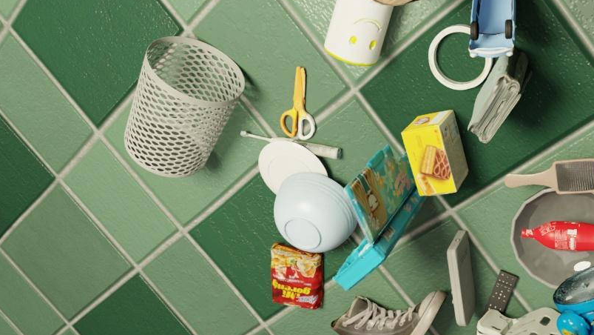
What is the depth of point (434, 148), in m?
0.99
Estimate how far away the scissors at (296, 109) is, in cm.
111.1
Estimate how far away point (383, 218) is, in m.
0.97
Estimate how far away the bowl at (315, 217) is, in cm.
115.2
